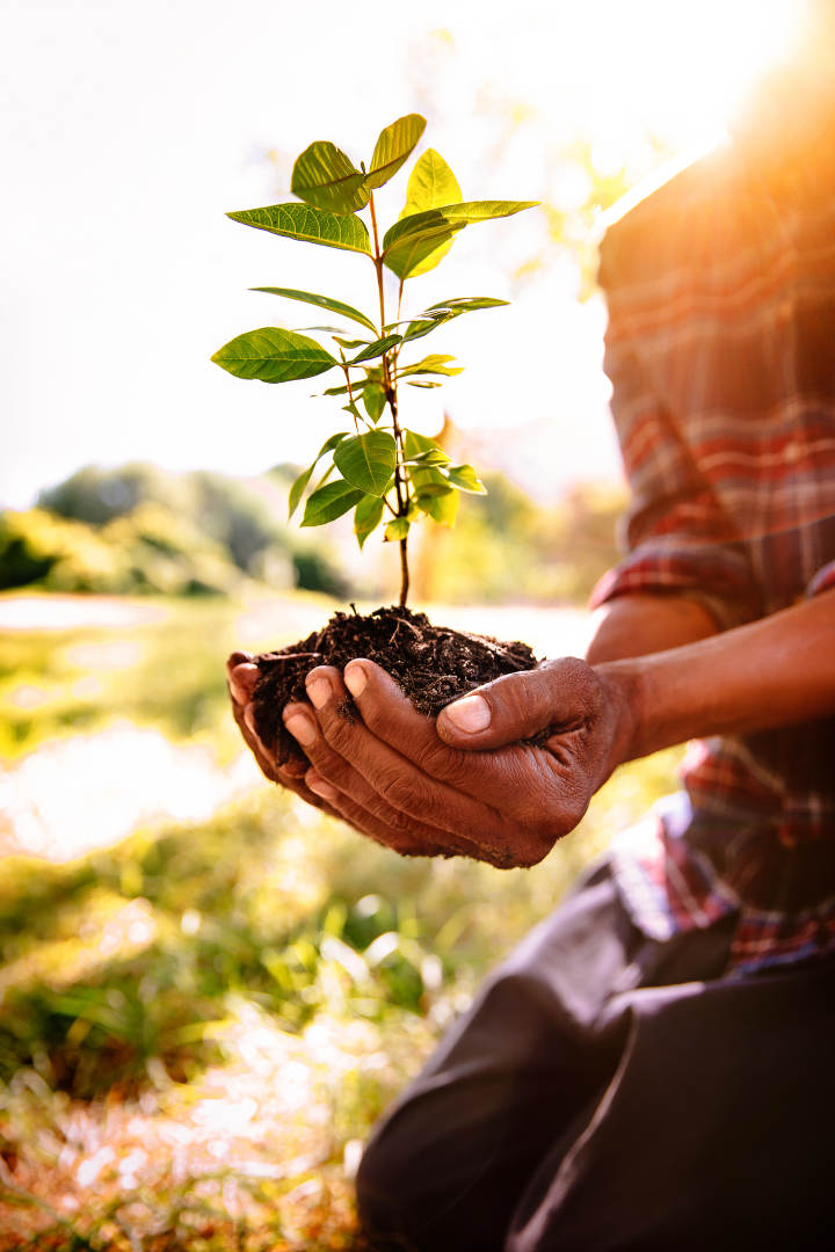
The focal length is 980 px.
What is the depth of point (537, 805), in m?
0.463
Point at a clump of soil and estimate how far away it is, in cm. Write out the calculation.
Pixel: (393, 652)
Edges: (255, 686), (525, 643)
Size in the image = sqrt((525 - 255)**2 + (686 - 643)**2) = 273 px
Physical size ~ 14.0 cm
Depth = focal length * physical size / size in the image = 980 * 14.0 / 273 = 50.3 cm
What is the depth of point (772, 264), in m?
0.721
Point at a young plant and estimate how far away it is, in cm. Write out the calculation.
Pixel: (377, 354)
Edges: (380, 131), (404, 605)
Size in the image = sqrt((404 - 380)**2 + (605 - 131)**2) = 475 px
Physical size ~ 21.7 cm
Depth = focal length * physical size / size in the image = 980 * 21.7 / 475 = 44.8 cm
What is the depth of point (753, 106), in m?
0.687
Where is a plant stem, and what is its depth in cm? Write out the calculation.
Pixel: (391, 402)
Edges: (372, 191), (403, 605)
Size in the image = sqrt((403 - 372)**2 + (605 - 191)**2) = 415 px
Physical size ~ 21.5 cm
Depth = focal length * physical size / size in the image = 980 * 21.5 / 415 = 50.8 cm
